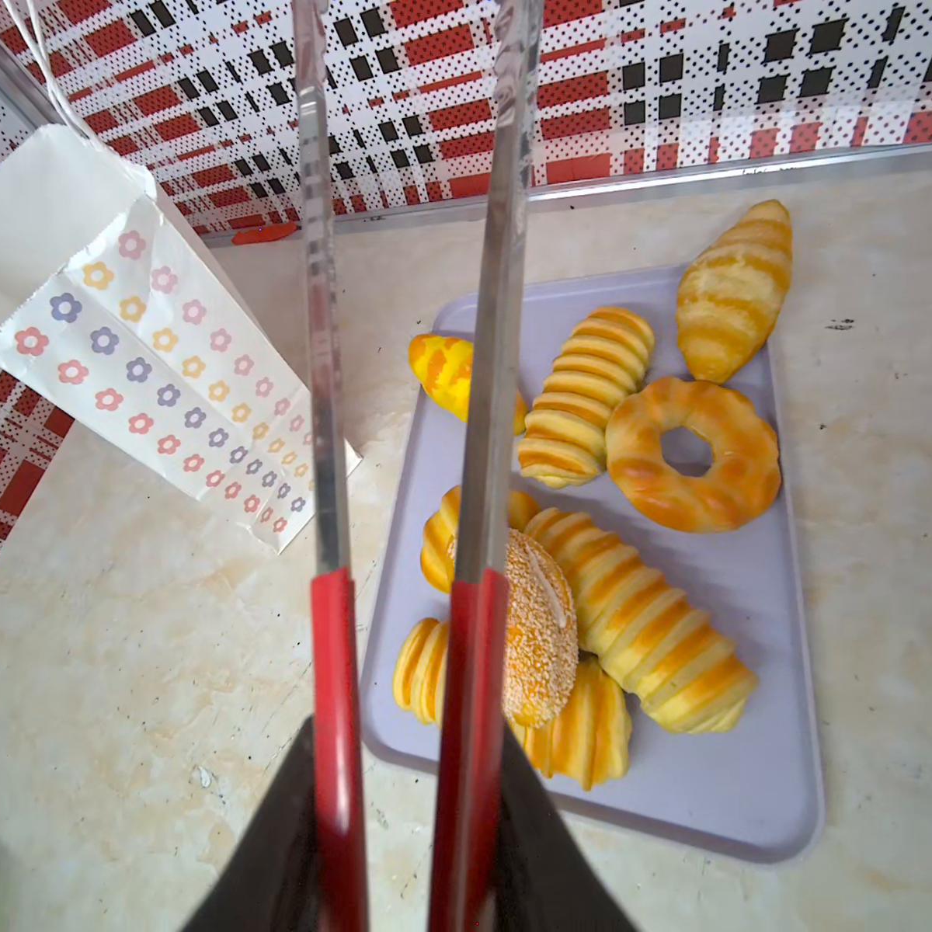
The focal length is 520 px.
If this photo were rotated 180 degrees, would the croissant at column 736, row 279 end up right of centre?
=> No
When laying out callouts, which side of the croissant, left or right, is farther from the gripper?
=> Right
